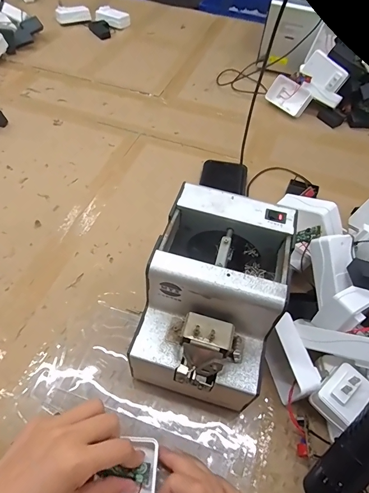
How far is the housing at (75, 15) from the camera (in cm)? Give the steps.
Edges: (55, 15), (91, 15)
Actual size ≈ 10.1 cm
Apparent size = 91 - 55 = 36 px
Focal length ≈ 320 px
Depth = focal length · actual size / apparent size = 320 · 10.1 / 36 = 89.8 cm
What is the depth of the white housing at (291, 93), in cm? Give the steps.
Edges: (271, 84), (306, 107)
Actual size ≈ 9.2 cm
Apparent size = √((306 - 271)² + (107 - 84)²) = 42 px
Depth = focal length · actual size / apparent size = 320 · 9.2 / 42 = 70.1 cm
